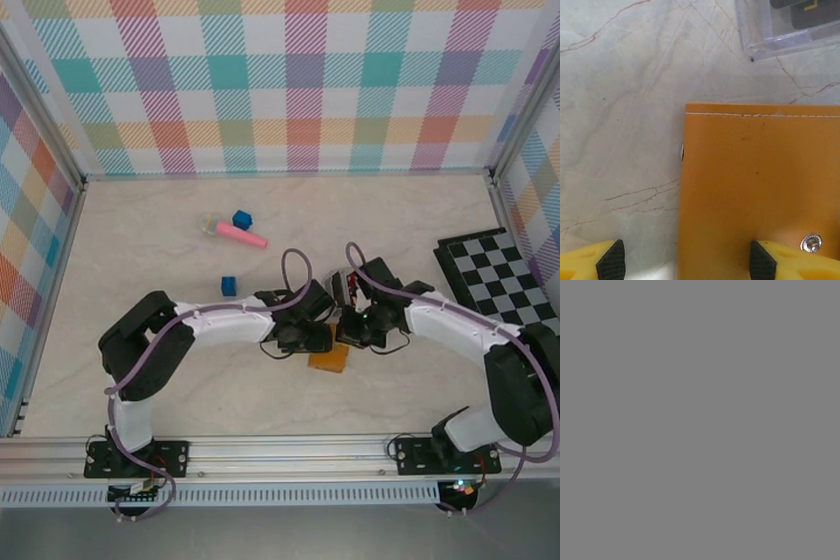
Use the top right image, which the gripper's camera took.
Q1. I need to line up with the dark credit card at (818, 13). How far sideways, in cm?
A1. I'd say 4.1 centimeters to the right.

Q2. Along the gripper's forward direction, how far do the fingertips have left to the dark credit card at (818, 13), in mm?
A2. About 22 millimeters, forward only.

